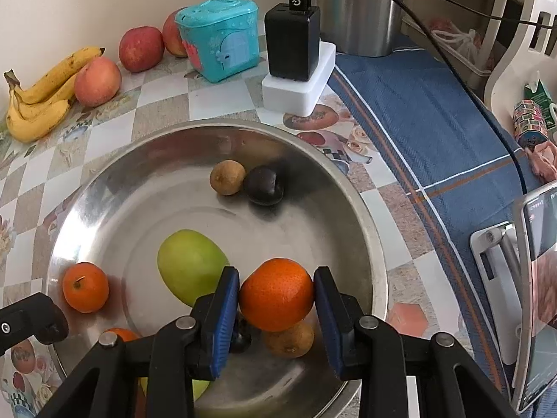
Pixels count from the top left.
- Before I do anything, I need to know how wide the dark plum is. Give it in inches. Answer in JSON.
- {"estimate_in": 1.0}
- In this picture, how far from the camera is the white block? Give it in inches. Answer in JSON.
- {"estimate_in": 8.8}
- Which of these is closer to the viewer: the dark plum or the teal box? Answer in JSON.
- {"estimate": "dark plum"}
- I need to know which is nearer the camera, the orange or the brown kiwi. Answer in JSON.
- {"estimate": "orange"}
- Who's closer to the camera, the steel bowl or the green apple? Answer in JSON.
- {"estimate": "green apple"}
